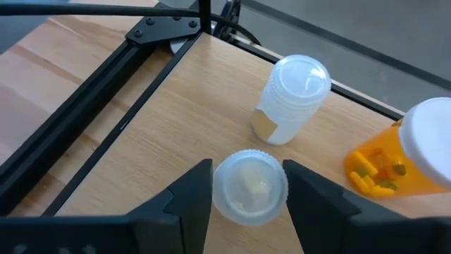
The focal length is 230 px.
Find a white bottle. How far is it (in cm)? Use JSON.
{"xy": [250, 187], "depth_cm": 10.0}
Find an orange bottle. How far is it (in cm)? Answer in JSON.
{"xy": [402, 157], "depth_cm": 11.2}
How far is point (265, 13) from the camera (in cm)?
146.7
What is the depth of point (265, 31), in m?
1.405
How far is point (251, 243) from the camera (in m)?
0.142
